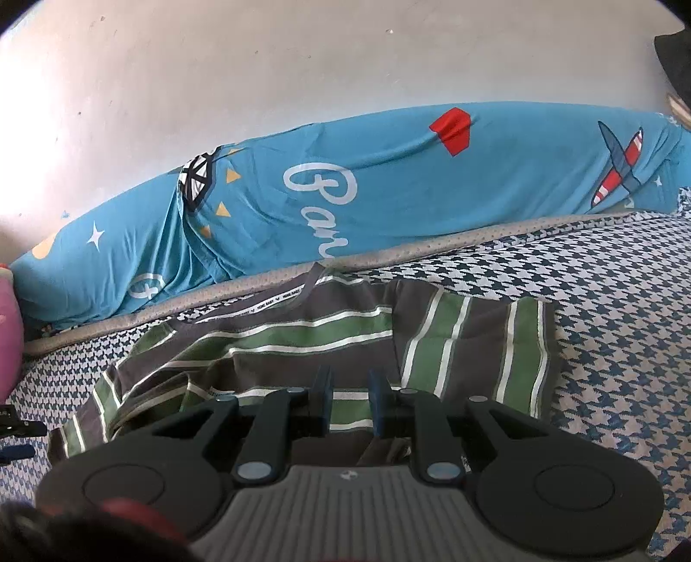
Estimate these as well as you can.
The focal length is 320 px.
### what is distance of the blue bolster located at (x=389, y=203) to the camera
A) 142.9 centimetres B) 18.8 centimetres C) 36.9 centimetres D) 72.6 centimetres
C)

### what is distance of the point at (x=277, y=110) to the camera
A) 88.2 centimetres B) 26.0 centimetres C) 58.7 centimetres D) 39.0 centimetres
D)

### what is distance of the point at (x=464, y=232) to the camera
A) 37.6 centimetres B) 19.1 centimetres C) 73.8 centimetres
A)

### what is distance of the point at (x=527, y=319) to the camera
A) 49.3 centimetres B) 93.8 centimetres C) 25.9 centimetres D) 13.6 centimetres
C)

